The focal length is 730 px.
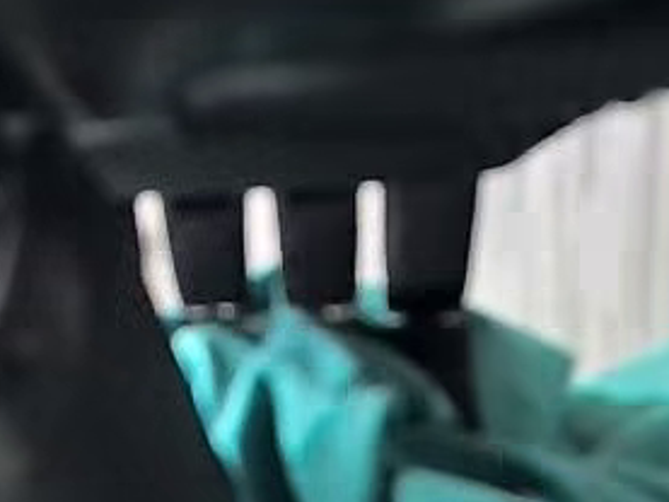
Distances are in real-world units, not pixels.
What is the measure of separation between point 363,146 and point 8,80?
32mm

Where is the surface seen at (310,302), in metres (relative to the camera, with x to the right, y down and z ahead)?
(-0.004, 0.009, 0.130)

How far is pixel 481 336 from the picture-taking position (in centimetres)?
12.8

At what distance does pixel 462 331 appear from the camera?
4.96 inches

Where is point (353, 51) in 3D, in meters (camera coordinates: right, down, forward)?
(0.001, -0.016, 0.059)

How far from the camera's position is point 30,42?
53mm

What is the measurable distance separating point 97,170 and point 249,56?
17 millimetres

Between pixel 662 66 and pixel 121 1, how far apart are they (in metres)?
0.048

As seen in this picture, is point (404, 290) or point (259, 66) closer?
point (259, 66)

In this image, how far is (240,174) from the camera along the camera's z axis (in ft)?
0.232

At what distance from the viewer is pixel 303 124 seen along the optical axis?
65mm

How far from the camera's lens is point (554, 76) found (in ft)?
0.222

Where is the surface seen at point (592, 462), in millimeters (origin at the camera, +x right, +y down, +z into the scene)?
(38, 32, 108)

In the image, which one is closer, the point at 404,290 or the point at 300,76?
the point at 300,76

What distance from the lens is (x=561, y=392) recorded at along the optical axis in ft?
0.433

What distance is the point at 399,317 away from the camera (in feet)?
0.410

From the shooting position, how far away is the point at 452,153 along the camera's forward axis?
7.7 cm

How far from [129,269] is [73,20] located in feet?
0.068

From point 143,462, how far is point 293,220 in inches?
2.60
